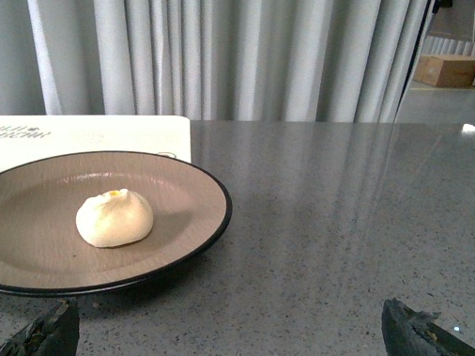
With respect to the fingers, the plate at (8, 239) is located on the left.
